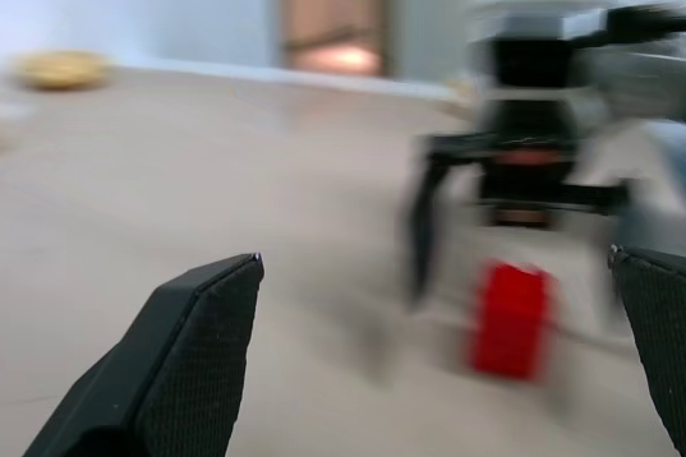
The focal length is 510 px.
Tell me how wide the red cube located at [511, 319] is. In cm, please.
2.8

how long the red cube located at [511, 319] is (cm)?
4.8

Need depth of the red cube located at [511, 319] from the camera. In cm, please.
20.6

